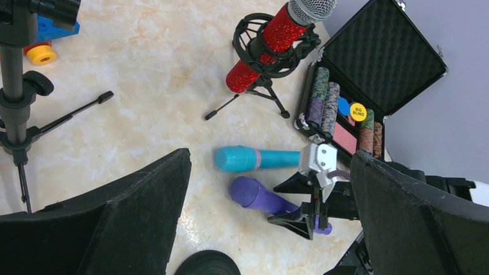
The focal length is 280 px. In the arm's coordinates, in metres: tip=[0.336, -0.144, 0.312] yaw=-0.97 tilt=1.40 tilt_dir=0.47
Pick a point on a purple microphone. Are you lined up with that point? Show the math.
Purple microphone: pixel (250, 195)
Going straight down, the gripper lands at: (132, 222)
Error right in the picture ≈ 0.153 m
Error up in the picture ≈ 0.049 m
Picture right, in the arm's axes = (cos(yaw), sin(yaw)) = (cos(-0.97), sin(-0.97)) = (0.565, -0.825)
Picture up, in the arm's axes = (-sin(yaw), cos(yaw)) = (0.825, 0.565)
Move = error right × picture right + error up × picture up = 0.153 × (0.565, -0.825) + 0.049 × (0.825, 0.565) = (0.127, -0.099) m
New position = tip + move = (0.336, -0.144) + (0.127, -0.099) = (0.463, -0.243) m
Distance to move = √(0.127² + (-0.099)²) = 0.161 m
Lined up (within 0.02 m)? 0.161 ≥ 0.02, so no
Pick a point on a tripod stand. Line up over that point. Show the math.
Tripod stand: pixel (19, 0)
Going straight down, the gripper lands at: (132, 222)
Error right in the picture ≈ -0.123 m
Error up in the picture ≈ 0.050 m
Picture right, in the arm's axes = (cos(yaw), sin(yaw)) = (cos(-0.97), sin(-0.97)) = (0.565, -0.825)
Picture up, in the arm's axes = (-sin(yaw), cos(yaw)) = (0.825, 0.565)
Move = error right × picture right + error up × picture up = -0.123 × (0.565, -0.825) + 0.050 × (0.825, 0.565) = (-0.028, 0.130) m
New position = tip + move = (0.336, -0.144) + (-0.028, 0.130) = (0.308, -0.014) m
Distance to move = √((-0.028)² + 0.130²) = 0.133 m
Lined up before the move (within 0.02 m)? 0.133 ≥ 0.02, so no
